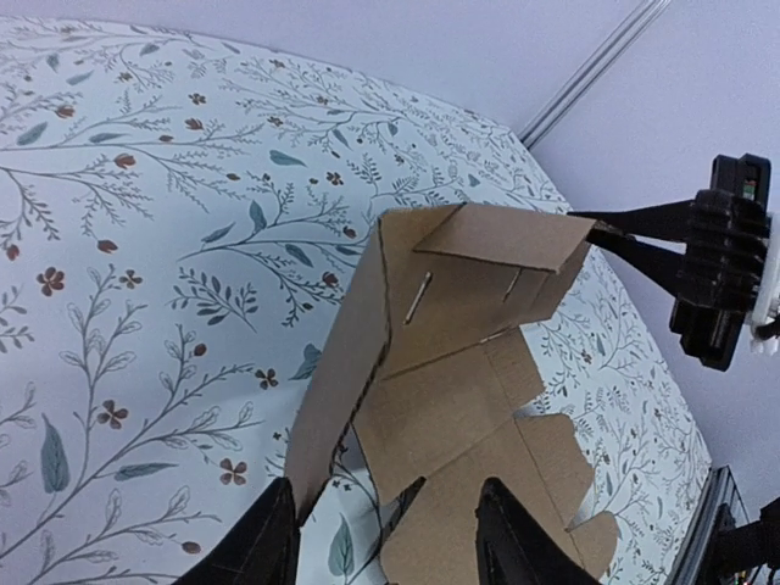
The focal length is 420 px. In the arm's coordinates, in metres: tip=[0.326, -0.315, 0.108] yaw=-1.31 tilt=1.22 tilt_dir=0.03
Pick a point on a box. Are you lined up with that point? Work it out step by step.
Box: at (427, 365)
Where the gripper would land if it went straight down: (260, 532)
Error right in the picture ≈ 0.088 m
Error up in the picture ≈ 0.113 m
Picture right, in the arm's axes = (cos(yaw), sin(yaw)) = (cos(-1.31), sin(-1.31)) = (0.258, -0.966)
Picture up, in the arm's axes = (-sin(yaw), cos(yaw)) = (0.966, 0.258)
Move = error right · picture right + error up · picture up = 0.088 · (0.258, -0.966) + 0.113 · (0.966, 0.258) = (0.132, -0.056) m
Target = tip + move = (0.326, -0.315) + (0.132, -0.056) = (0.458, -0.371) m
Length of the move = √(0.132² + (-0.056)²) = 0.143 m
Lined up (within 0.02 m)? 0.143 ≥ 0.02, so no
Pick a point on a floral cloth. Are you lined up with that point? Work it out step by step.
Floral cloth: at (199, 183)
Where the gripper would land if it went straight down: (260, 532)
Error right in the picture ≈ -0.086 m
Error up in the picture ≈ 0.203 m
Picture right, in the arm's axes = (cos(yaw), sin(yaw)) = (cos(-1.31), sin(-1.31)) = (0.258, -0.966)
Picture up, in the arm's axes = (-sin(yaw), cos(yaw)) = (0.966, 0.258)
Move = error right · picture right + error up · picture up = -0.086 · (0.258, -0.966) + 0.203 · (0.966, 0.258) = (0.174, 0.135) m
Target = tip + move = (0.326, -0.315) + (0.174, 0.135) = (0.500, -0.180) m
Length of the move = √(0.174² + 0.135²) = 0.220 m
Lined up (within 0.02 m)? 0.220 ≥ 0.02, so no
